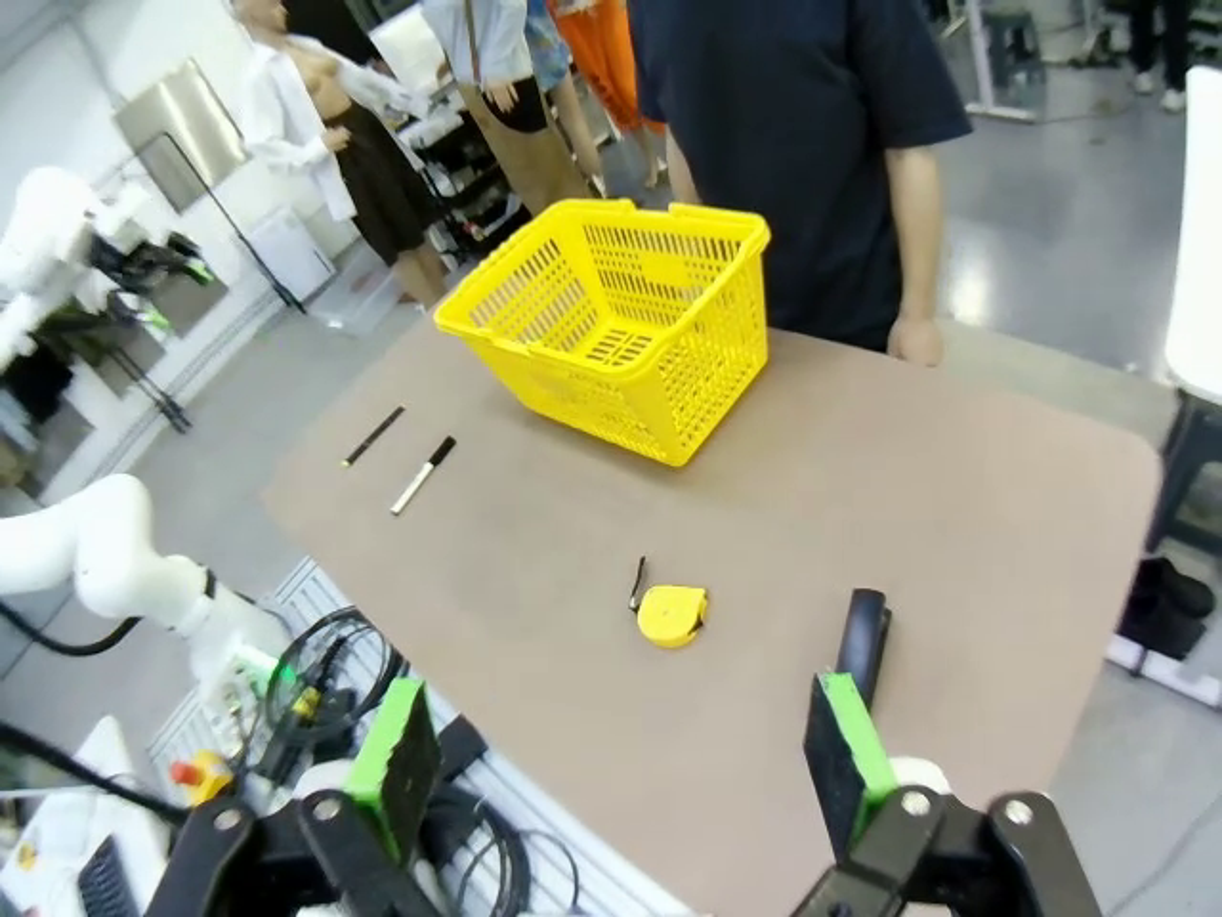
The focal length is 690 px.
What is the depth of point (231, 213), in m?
3.743
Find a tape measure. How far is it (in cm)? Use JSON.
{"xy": [669, 612], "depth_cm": 63.6}
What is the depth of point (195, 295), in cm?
378.0
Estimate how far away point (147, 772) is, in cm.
95.5
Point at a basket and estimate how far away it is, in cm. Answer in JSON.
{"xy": [611, 325], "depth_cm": 97.7}
